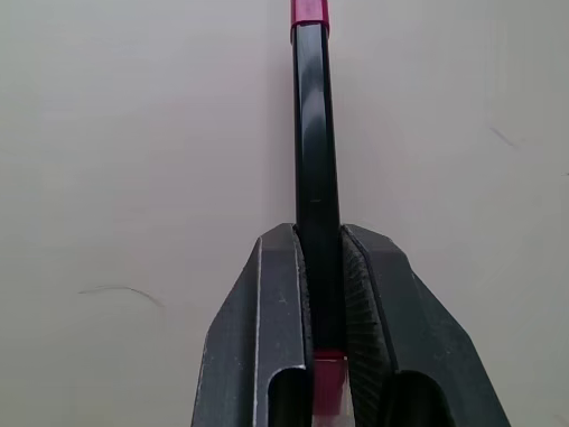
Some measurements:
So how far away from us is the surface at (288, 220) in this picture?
about 4.7 inches
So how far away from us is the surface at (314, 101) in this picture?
about 3.9 inches
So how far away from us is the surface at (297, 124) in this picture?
about 3.9 inches
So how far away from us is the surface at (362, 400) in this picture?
about 2.8 inches
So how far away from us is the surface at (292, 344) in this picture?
about 2.4 inches
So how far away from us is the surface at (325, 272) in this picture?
about 3.6 inches
